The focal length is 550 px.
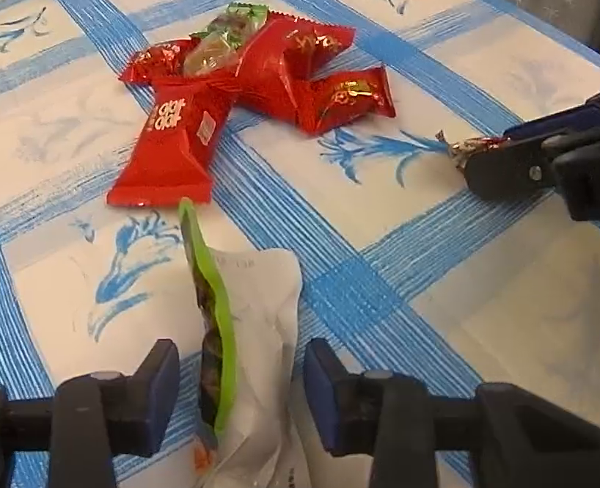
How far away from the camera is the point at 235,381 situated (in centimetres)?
13.5

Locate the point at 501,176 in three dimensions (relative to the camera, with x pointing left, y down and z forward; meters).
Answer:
(-0.075, -0.024, 0.193)

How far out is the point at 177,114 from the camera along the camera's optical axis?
21.0cm

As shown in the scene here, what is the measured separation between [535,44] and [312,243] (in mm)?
209

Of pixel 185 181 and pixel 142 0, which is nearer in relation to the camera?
pixel 185 181

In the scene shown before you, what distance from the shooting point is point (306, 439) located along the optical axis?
14.6cm

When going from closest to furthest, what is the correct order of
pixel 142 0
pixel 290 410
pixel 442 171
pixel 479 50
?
pixel 290 410 < pixel 442 171 < pixel 479 50 < pixel 142 0

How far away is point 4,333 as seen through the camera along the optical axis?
176 millimetres

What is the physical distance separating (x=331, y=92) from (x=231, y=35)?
78 mm

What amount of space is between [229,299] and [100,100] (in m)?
0.162

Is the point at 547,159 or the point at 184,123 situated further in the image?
the point at 184,123

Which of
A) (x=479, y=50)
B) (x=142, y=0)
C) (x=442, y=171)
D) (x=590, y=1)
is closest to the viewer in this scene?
(x=442, y=171)

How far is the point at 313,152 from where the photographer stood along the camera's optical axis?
236 mm

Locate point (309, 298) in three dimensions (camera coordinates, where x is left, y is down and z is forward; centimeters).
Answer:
(-0.4, 1.9, 19.0)

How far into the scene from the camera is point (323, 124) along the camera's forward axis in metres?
0.241

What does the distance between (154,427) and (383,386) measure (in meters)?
0.044

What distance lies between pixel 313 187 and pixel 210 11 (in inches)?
6.34

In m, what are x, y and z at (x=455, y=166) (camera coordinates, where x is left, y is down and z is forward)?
(-0.068, -0.033, 0.231)

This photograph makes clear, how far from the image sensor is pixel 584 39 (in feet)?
3.523

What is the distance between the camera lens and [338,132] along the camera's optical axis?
0.245 m

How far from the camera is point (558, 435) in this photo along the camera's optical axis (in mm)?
80

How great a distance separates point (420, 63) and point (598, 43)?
1081mm

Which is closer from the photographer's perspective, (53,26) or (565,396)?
(565,396)
